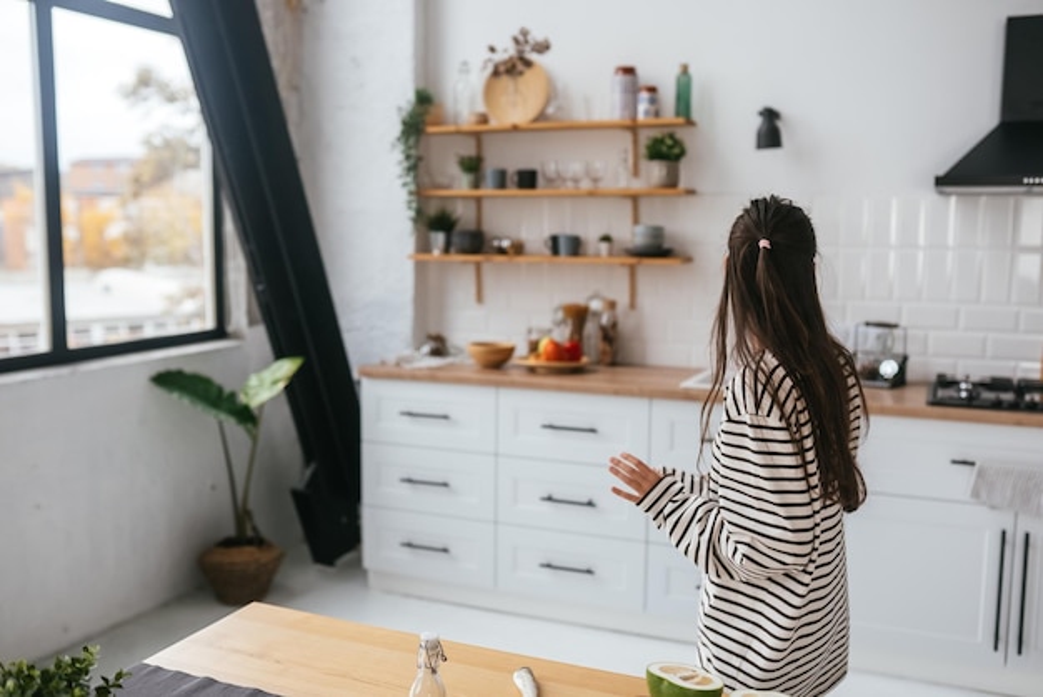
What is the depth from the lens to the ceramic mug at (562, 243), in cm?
437.9
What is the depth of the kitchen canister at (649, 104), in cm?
417.6
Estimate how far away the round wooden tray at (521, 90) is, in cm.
444.1
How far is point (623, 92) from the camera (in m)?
4.21
